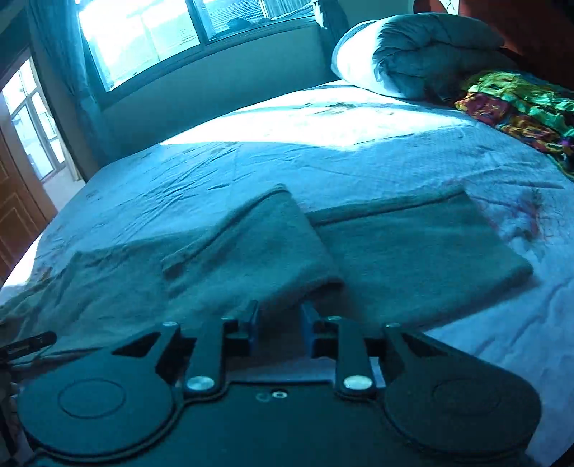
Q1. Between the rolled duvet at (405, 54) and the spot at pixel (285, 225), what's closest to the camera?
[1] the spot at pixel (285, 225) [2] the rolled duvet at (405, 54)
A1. 1

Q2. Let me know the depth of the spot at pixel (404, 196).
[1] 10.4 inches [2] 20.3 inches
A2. 1

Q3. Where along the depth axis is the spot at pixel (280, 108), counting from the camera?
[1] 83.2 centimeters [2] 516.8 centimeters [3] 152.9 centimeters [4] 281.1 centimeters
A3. 1

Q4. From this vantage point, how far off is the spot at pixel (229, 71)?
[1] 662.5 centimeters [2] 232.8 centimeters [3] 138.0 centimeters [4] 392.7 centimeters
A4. 3

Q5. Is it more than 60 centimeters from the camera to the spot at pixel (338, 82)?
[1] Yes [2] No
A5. 1

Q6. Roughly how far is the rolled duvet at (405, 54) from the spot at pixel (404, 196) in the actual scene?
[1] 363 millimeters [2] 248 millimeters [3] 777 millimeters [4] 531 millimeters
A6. 4

